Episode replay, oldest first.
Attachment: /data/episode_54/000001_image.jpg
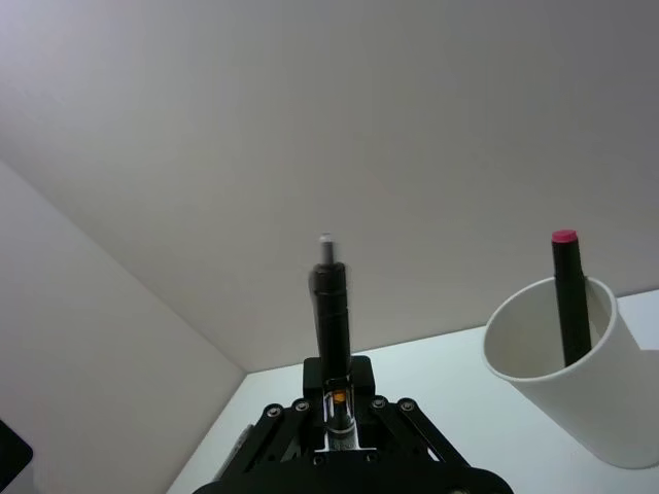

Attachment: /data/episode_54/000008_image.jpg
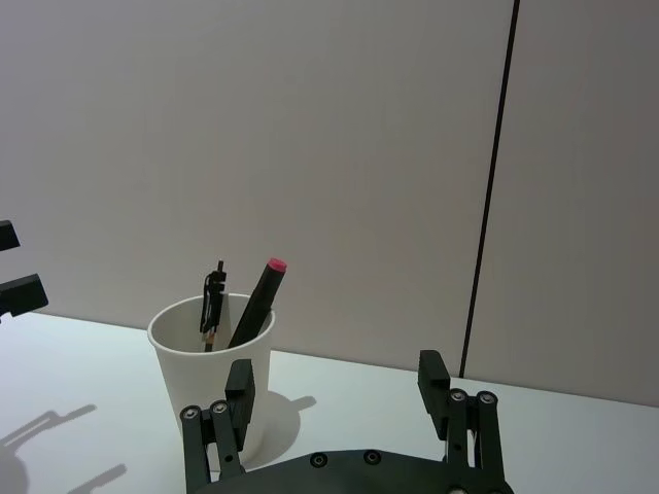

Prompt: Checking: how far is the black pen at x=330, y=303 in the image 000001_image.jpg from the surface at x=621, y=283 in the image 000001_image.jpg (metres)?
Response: 0.341

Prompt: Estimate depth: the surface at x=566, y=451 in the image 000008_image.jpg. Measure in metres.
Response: 0.318

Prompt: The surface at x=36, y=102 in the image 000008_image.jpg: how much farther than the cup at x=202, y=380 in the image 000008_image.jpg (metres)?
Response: 0.158

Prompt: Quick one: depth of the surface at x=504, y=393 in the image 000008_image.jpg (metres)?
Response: 0.373

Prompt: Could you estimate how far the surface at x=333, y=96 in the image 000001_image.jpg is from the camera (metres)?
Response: 0.361

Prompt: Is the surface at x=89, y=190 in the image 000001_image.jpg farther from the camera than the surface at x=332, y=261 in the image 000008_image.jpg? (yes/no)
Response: Yes

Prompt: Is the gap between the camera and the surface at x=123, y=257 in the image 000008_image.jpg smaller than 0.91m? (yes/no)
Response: Yes

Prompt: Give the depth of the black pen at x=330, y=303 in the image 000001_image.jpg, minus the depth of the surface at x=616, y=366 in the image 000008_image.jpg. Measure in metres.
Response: -0.213

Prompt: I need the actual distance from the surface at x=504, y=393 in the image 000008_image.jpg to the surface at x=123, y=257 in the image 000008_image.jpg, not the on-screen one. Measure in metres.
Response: 0.426

